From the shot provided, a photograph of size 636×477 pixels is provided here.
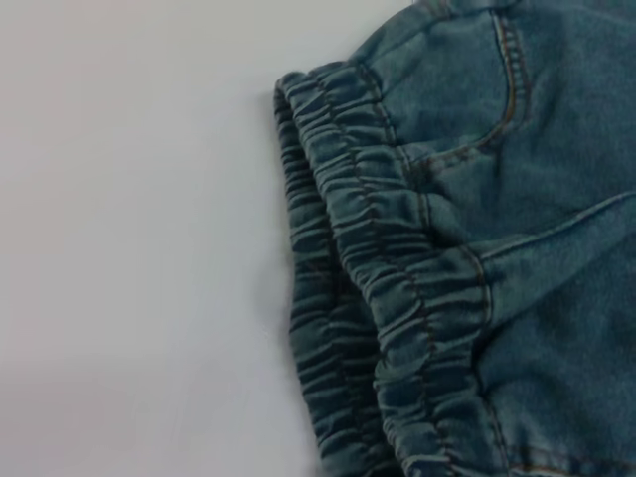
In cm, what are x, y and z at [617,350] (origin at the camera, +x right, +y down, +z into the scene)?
(12.2, 4.3, 24.4)

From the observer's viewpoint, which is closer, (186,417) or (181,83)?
(186,417)

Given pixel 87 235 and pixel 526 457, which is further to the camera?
pixel 87 235

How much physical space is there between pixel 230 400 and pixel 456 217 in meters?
0.12

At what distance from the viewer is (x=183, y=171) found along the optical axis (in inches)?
11.38

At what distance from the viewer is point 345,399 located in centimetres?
23.7

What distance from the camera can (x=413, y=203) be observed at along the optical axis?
0.858ft

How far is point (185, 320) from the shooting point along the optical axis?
257 millimetres

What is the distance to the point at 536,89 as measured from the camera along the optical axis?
0.30m

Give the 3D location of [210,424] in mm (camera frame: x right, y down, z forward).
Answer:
(-40, 72, 239)

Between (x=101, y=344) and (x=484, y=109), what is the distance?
0.20m

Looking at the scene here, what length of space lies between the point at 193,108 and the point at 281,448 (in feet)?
0.56

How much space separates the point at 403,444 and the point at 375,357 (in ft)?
0.11

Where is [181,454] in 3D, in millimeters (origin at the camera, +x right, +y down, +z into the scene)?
(-50, 82, 235)

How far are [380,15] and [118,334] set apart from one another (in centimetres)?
21.0

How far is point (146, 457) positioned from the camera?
0.23m

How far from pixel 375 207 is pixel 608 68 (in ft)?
0.48

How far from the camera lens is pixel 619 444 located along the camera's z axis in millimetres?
228

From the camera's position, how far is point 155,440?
23.7 cm

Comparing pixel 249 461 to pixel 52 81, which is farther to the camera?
pixel 52 81

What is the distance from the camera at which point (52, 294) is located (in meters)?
0.27
